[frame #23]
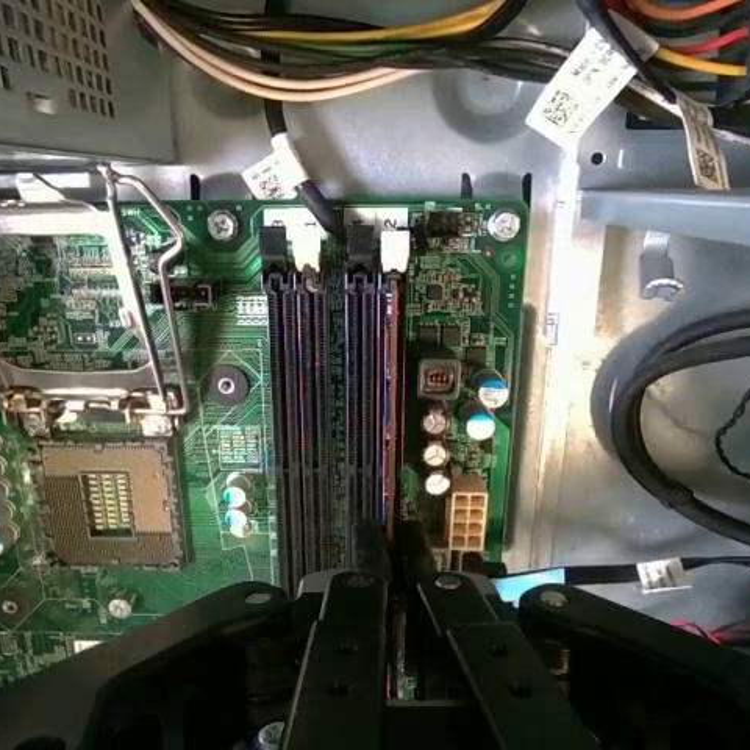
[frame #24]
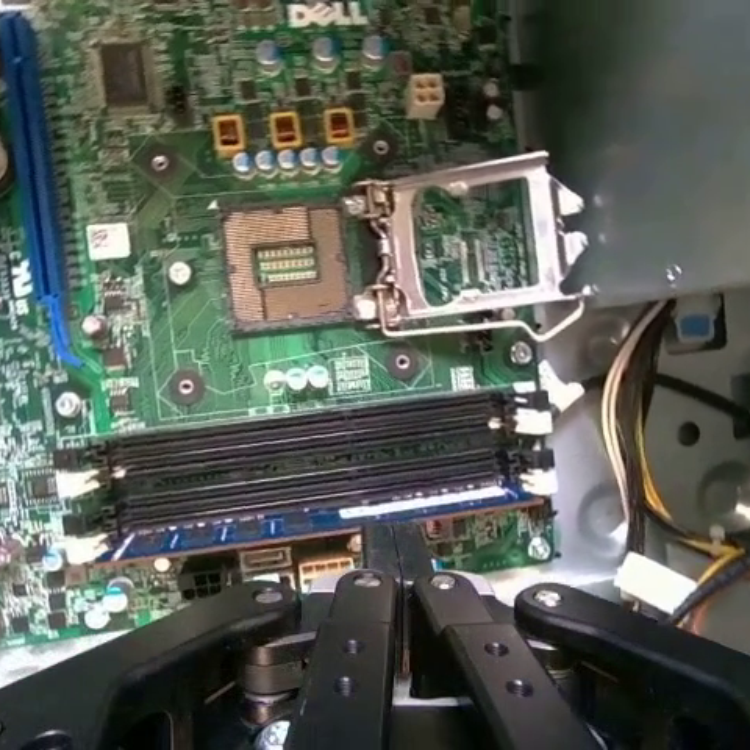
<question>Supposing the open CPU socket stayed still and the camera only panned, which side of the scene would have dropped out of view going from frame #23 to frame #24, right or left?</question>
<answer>Right</answer>
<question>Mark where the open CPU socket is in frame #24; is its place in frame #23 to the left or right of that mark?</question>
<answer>Left</answer>
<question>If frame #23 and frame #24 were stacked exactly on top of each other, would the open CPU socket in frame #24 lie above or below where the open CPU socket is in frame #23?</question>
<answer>Above</answer>
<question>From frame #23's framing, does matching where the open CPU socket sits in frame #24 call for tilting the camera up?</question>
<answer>No</answer>
